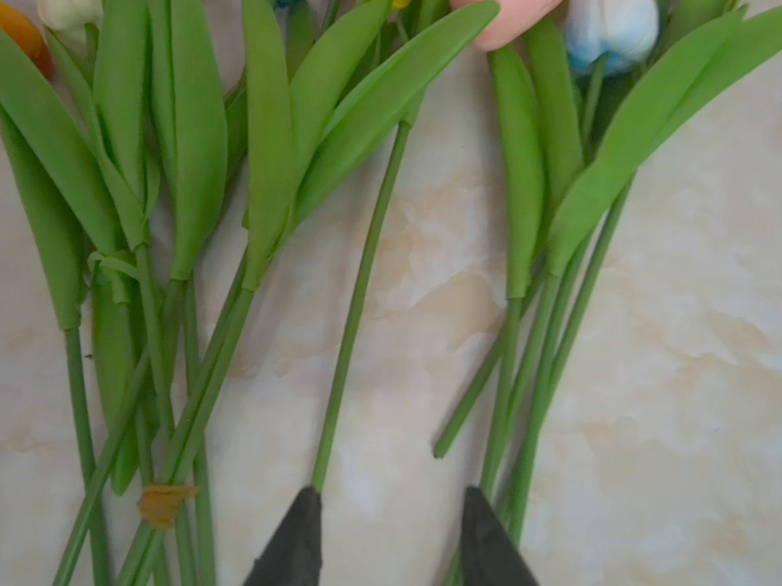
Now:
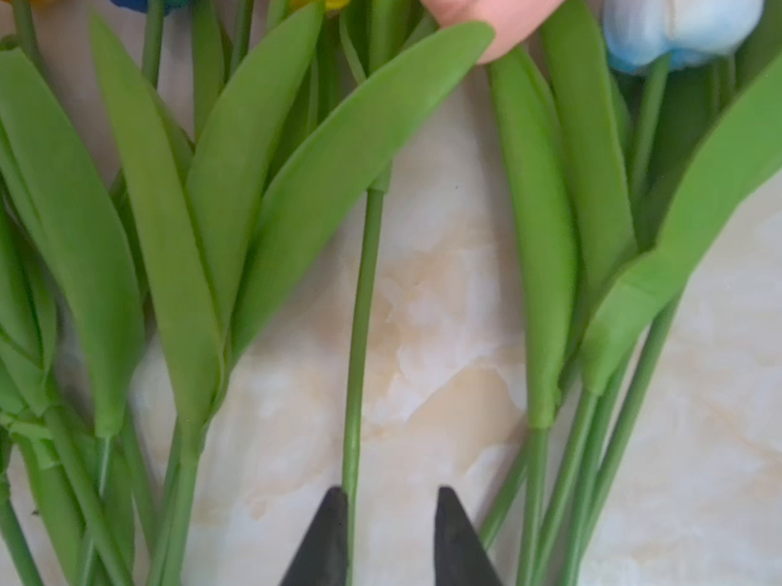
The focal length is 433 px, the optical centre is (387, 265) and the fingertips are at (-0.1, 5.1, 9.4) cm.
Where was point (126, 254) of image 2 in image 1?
[224, 142]
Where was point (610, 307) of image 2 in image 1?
[566, 208]
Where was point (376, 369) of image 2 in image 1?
[392, 266]
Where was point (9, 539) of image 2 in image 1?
[72, 361]
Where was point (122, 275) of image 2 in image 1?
[218, 156]
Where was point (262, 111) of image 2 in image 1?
[345, 52]
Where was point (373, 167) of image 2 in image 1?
[414, 88]
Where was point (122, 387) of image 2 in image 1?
[198, 243]
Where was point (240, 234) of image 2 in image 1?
[317, 128]
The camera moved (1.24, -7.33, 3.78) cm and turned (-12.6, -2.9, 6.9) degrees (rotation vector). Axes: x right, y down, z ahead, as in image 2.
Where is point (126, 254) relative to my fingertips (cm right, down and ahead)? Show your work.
Match in image 1: (224, 142)
Lens distortion: small
With the camera's turn undone = (224, 142) rotated by (12.6, 2.9, -6.9) degrees = (215, 56)
Shift in y = 56 − 254 = -198 px
Pixels from centre = 56 − 265 = -209 px
Depth = (focal length × move down − pixels from centre × move ahead) / shift = (433 × (-7.33) − (-209) × 3.78) / (-198) = (-3173.89 − (-790.02)) / (-198) = -2383.87 / (-198) = 12.0 cm
Right of the camera = (x − centre x) × depth / focal length = (126 − 387) × 12.0 / 433 = -7.2 cm
Down from the camera = (y − centre y) × depth / focal length = (254 − 265) × 12.0 / 433 = -0.3 cm
Offset = (right, down, depth) − fingertips = (-7.2, -0.3, 12.0) − (-0.1, 5.1, 9.4) = (-7.1, -5.4, 2.6) cm
Between the fingers? no
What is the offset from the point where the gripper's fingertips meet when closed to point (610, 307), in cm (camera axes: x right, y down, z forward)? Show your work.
Match in image 1: (566, 208)
Lens distortion: small
With the camera's turn undone = (566, 208) rotated by (12.6, 2.9, -6.9) degrees = (589, 79)
Shift in y = 79 − 307 = -228 px
Pixels from centre = 79 − 265 = -186 px
Depth = (focal length × move down − pixels from centre × move ahead) / shift = (433 × (-7.33) − (-186) × 3.78) / (-228) = (-3173.89 − (-703.08)) / (-228) = -2470.81 / (-228) = 10.8 cm
Right of the camera = (x − centre x) × depth / focal length = (610 − 387) × 10.8 / 433 = 5.6 cm
Down from the camera = (y − centre y) × depth / focal length = (307 − 265) × 10.8 / 433 = 1.0 cm
Offset = (right, down, depth) − fingertips = (5.6, 1.0, 10.8) − (-0.1, 5.1, 9.4) = (5.7, -4.1, 1.4) cm
Between the fingers? no
